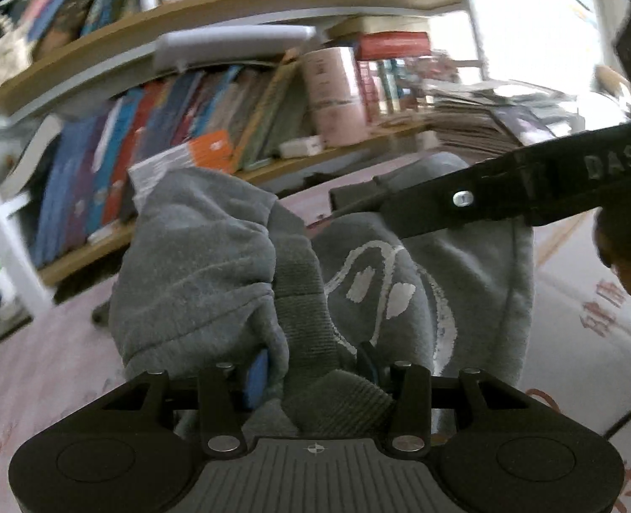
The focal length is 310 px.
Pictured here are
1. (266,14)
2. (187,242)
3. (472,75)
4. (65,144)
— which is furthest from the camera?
(472,75)

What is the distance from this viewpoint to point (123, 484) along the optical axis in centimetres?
3.9

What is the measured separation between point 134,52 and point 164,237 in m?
0.422

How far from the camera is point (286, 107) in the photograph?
1.573 ft

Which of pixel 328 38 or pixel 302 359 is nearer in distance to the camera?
pixel 302 359

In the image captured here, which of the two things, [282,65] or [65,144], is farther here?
[282,65]

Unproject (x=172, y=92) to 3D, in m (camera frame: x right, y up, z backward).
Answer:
(-0.214, 0.250, -0.394)

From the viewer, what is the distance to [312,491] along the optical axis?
44mm

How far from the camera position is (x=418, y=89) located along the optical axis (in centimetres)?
53.2

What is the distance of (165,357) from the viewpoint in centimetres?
12.3

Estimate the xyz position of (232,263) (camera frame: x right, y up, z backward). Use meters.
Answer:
(-0.043, -0.003, -0.160)

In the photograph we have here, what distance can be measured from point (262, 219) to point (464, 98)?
16.25 inches

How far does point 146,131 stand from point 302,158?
24.5cm

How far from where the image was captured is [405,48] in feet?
1.759

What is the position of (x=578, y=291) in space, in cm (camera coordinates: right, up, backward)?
(18.4, -2.1, -16.1)

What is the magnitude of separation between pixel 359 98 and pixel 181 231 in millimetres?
387

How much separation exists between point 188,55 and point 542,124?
494 mm

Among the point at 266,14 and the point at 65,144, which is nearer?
the point at 65,144

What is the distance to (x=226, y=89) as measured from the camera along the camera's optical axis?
0.424 m

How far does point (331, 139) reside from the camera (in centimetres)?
46.8

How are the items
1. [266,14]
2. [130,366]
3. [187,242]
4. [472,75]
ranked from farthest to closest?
[472,75] > [266,14] > [187,242] > [130,366]

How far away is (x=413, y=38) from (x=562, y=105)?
0.337 m

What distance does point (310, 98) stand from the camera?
45.2cm
